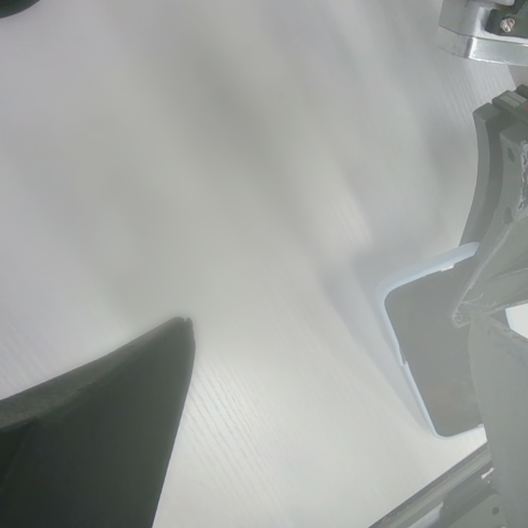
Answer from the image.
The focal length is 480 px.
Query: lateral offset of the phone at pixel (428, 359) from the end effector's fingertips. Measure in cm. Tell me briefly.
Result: 6.3 cm to the right.
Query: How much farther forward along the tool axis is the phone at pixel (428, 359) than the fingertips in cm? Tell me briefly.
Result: 6.8 cm.
